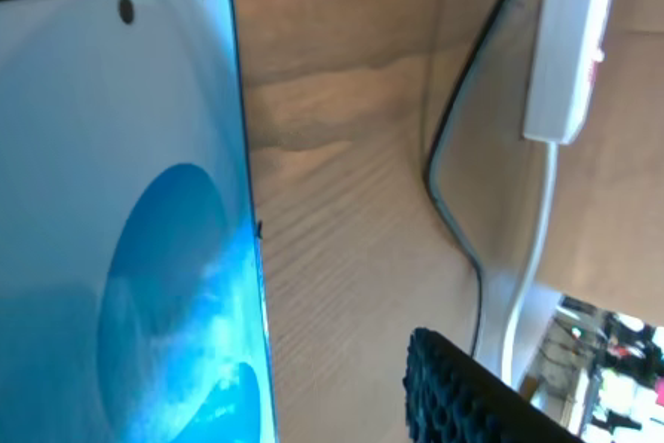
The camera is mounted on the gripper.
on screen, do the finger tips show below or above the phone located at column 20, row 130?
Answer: below
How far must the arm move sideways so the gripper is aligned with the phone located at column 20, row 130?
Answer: 0.029 m left
